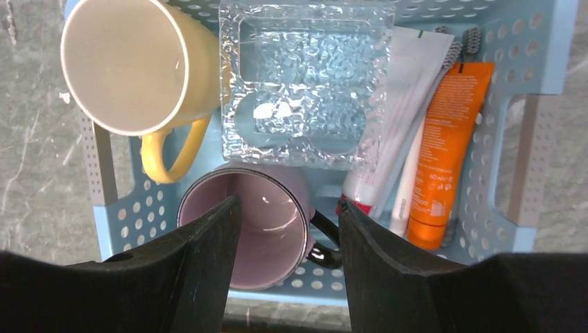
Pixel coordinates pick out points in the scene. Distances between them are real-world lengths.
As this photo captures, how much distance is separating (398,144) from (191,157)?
160mm

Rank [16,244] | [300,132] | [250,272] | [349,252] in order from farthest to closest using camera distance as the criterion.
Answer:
[16,244] → [250,272] → [300,132] → [349,252]

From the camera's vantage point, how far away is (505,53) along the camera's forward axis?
19.6cm

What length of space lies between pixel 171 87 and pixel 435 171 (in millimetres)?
207

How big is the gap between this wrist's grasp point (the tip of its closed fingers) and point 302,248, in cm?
6.1

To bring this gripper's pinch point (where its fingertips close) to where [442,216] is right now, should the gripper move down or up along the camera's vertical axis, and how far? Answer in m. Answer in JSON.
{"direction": "down", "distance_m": 0.023}

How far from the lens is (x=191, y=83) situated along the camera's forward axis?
0.556ft

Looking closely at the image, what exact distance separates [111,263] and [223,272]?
0.052 m

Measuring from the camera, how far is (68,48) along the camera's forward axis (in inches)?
6.77

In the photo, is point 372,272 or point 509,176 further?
point 509,176

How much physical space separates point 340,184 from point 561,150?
0.613 feet

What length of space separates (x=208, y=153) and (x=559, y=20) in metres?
0.264

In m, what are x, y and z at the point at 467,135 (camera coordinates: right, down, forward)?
(0.126, -0.022, 0.225)

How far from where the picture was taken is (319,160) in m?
0.189

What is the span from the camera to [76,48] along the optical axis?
0.174 metres

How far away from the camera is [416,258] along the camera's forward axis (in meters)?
0.073

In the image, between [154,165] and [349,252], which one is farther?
[154,165]

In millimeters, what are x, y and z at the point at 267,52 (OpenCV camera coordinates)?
(-26, -95, 253)

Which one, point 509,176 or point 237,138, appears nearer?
point 237,138

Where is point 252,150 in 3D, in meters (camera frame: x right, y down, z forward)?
(-0.030, -0.009, 0.194)

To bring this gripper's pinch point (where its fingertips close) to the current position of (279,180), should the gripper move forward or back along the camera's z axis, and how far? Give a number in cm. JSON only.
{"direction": "forward", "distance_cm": 4.3}

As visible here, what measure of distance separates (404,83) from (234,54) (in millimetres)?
129

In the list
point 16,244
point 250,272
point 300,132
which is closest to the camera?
point 300,132

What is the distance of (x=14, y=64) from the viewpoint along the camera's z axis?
28.9cm

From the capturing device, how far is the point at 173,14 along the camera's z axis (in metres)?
0.161

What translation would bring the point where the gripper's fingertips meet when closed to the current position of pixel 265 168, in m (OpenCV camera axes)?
(-0.017, -0.017, 0.047)

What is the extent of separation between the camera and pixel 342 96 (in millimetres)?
181
